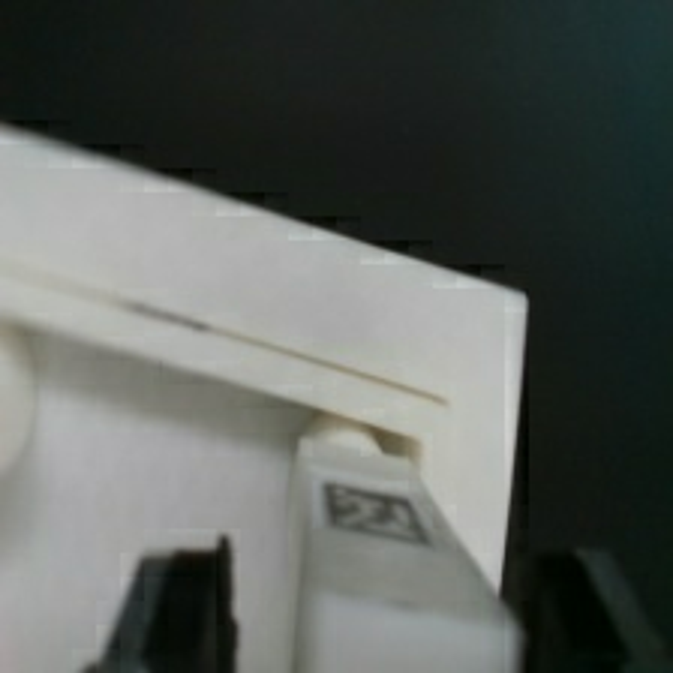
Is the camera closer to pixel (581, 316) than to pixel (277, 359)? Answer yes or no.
No.
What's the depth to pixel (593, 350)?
About 0.168 meters.
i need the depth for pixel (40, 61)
About 0.149 meters.
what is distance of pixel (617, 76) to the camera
About 0.166 meters.
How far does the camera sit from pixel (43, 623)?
About 0.150 meters.
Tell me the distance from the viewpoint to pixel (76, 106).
About 0.150 meters.
